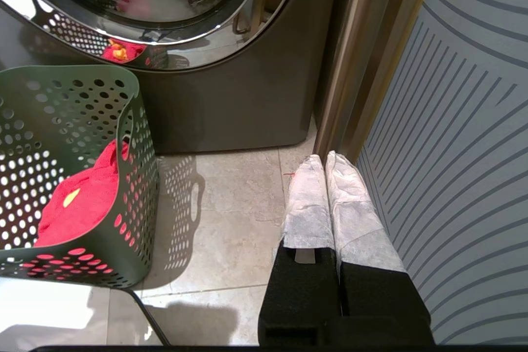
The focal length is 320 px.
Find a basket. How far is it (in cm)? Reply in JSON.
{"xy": [56, 97], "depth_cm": 64.4}
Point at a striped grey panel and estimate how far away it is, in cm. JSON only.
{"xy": [497, 171], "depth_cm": 20.9}
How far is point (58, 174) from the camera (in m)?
0.735
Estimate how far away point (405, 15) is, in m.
0.270
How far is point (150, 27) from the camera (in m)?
0.592
